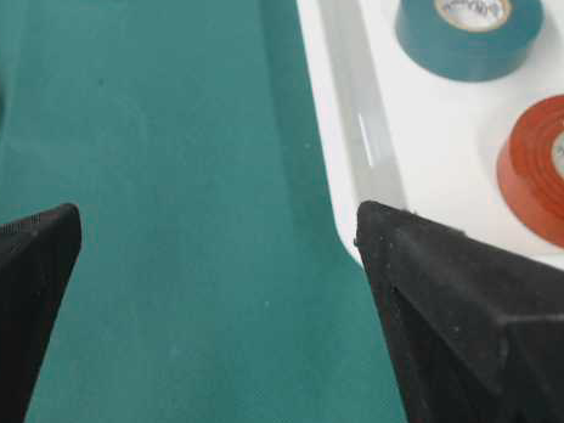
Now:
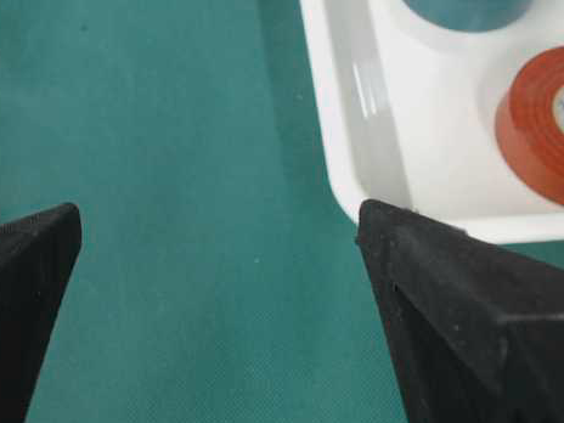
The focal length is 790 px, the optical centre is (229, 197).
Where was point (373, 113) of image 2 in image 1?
[378, 161]
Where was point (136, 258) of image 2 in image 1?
[150, 301]
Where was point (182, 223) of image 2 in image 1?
[194, 267]
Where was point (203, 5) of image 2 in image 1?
[214, 59]
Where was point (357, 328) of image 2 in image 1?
[365, 369]
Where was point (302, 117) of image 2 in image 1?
[309, 164]
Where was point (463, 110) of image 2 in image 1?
[466, 156]
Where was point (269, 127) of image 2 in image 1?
[277, 174]
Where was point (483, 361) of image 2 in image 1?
on the gripper
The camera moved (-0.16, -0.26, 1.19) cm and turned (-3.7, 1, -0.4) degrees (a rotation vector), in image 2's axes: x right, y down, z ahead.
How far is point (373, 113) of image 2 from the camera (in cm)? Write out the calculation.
In image 1: (378, 161)
Lens distortion: small
With the camera's turn undone = (378, 161) rotated by (3.7, -1, 0.4) degrees = (365, 111)
Disparity in x = 365 − 373 = -8 px, too small to triangulate
Depth by eye ≈ 35.3 cm
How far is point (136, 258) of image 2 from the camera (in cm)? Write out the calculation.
In image 1: (150, 301)
Lens distortion: small
With the camera's turn undone = (150, 301) rotated by (3.7, -1, 0.4) degrees = (136, 249)
Disparity in y = 249 − 258 = -9 px, too small to triangulate
Depth by eye ≈ 31.8 cm
